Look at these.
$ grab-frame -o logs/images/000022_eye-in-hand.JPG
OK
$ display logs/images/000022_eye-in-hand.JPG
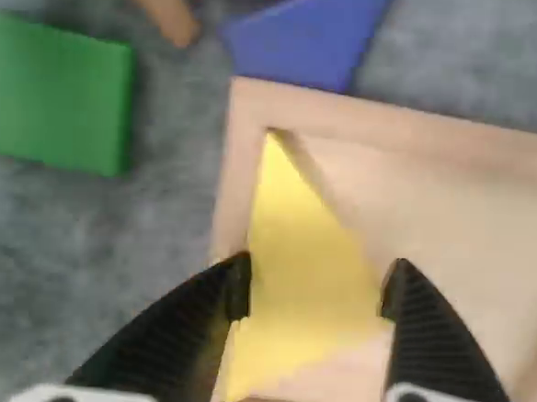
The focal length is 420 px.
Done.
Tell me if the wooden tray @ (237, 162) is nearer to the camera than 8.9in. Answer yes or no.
yes
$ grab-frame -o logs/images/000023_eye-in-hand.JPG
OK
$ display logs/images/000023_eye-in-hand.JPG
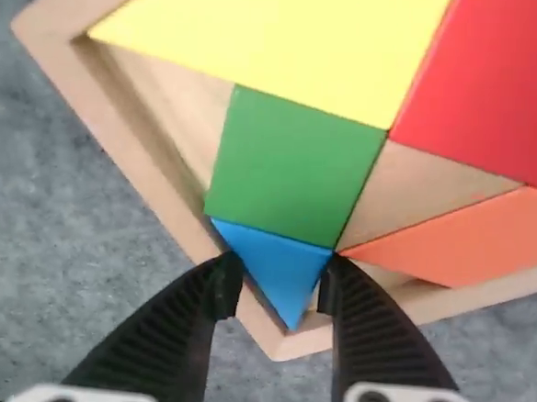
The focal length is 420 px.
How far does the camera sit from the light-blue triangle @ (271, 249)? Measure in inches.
Approximately 5.0in.
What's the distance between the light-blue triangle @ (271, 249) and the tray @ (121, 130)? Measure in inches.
Close to 2.1in.
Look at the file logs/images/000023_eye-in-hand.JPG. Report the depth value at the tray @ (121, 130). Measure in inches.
4.1in, roughly.
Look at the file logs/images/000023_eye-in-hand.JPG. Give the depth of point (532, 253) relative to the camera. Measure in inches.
I'd estimate 4.4in.
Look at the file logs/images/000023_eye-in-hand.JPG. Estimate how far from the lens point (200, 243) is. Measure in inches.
That's 4.8in.
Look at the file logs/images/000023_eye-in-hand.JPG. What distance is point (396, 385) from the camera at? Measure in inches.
It's roughly 3.0in from the lens.
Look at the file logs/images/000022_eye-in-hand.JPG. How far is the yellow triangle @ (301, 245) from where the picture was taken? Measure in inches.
That's 5.3in.
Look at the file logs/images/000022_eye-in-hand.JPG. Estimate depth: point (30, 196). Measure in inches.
It's 5.4in away.
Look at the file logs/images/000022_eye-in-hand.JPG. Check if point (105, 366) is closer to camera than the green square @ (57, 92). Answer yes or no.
yes
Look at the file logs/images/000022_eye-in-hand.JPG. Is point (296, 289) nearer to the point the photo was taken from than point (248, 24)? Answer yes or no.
no
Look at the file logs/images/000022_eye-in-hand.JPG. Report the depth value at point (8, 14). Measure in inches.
Approximately 4.7in.
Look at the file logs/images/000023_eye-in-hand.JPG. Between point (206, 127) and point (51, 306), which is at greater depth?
Point (51, 306).
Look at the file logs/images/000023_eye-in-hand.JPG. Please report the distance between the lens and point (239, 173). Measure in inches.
Maybe 4.5in.
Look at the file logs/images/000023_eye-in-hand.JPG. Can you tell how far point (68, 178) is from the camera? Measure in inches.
The camera is 4.4in from point (68, 178).
